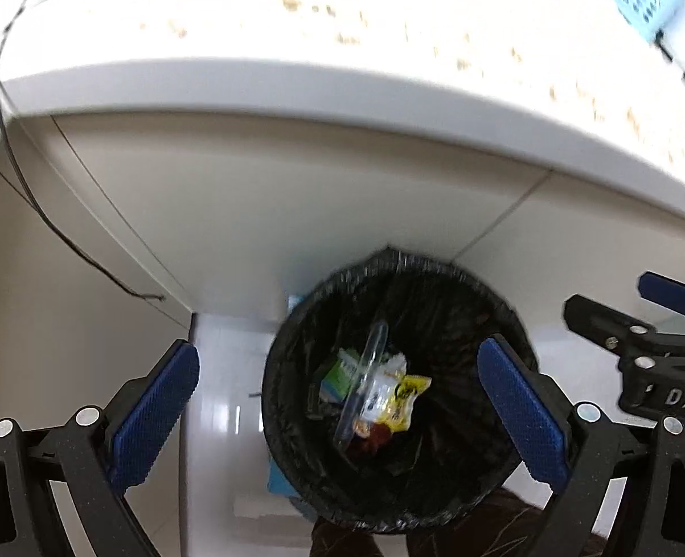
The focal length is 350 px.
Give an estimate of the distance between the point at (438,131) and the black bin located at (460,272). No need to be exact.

approx. 20cm

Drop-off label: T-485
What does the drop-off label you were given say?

T-485

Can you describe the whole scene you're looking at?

I'm looking down at a round bin with a black liner, holding a few pieces of trash, including a yellow packet and a clear tube-like item. It stands on a shiny floor beside pale panels, under a light countertop with brownish specks. My dark gripper fingers with blue pads show at the sides.

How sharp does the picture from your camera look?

A bit soft and grainy

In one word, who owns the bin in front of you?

Unknown

